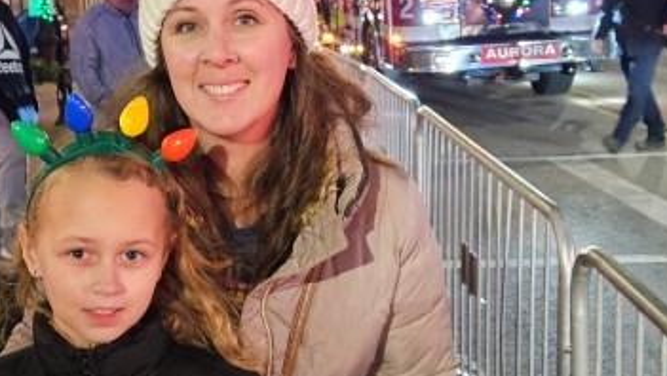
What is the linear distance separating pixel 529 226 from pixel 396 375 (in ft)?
5.99

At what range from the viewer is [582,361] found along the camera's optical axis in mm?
2915

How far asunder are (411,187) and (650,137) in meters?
9.81

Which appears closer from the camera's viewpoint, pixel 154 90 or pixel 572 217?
pixel 154 90

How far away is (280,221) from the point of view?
2216mm

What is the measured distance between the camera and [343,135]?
2300 mm

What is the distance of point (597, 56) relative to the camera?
1412 centimetres

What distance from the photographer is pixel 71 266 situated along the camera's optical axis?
1918mm

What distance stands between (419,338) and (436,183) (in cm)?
293

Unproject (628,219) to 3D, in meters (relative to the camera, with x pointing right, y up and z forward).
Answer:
(2.20, -0.24, 8.48)

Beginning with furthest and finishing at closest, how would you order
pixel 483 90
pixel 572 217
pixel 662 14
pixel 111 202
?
pixel 483 90, pixel 662 14, pixel 572 217, pixel 111 202

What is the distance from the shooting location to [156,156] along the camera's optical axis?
2029mm

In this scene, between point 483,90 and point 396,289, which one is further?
point 483,90

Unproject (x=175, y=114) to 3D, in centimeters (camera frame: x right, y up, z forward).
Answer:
(-34, 16, 242)

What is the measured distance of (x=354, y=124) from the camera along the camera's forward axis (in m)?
2.35

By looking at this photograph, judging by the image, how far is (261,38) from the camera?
225 centimetres

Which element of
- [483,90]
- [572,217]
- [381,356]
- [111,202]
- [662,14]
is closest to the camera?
[111,202]

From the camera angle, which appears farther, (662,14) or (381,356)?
(662,14)

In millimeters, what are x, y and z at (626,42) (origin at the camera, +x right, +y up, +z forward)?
(2953, 1468, 11476)

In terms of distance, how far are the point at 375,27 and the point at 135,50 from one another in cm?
855

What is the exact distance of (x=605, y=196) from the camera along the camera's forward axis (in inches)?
365

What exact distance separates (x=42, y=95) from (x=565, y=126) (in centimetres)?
827

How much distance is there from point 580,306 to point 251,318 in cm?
115
